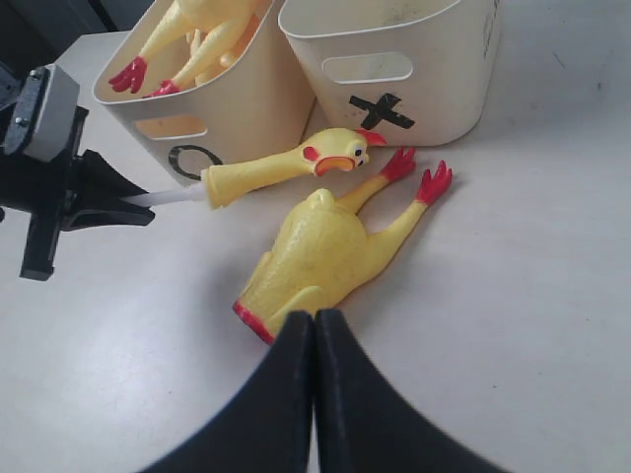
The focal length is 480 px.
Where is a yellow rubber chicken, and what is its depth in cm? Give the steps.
Pixel: (322, 256)
Endpoints: (309, 196), (371, 278)
Size in the image = sqrt((371 - 309)**2 + (278 - 196)**2) = 103 px
Real size ~ 8.3 cm
Depth = focal length * real size / size in the image = 480 * 8.3 / 103 = 38.7 cm
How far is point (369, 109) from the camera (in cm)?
45.1
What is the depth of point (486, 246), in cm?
39.1
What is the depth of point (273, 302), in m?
0.363
